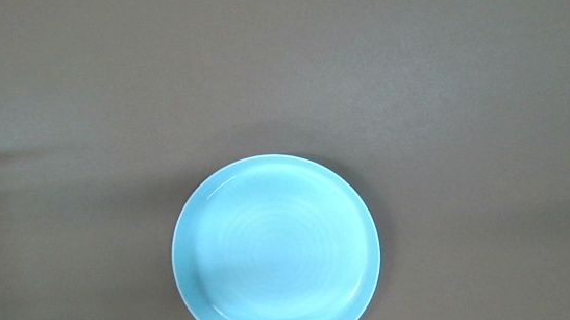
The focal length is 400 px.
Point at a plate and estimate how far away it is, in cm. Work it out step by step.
Location: (276, 250)
Opposite edges: (172, 255), (379, 255)
Apparent size = 379 - 172 = 207 px
Actual size ≈ 19.1 cm
Depth = focal length × actual size / apparent size = 400 × 19.1 / 207 = 36.9 cm
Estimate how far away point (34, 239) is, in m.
0.388
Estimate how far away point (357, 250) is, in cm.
37.6
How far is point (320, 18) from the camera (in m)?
0.347
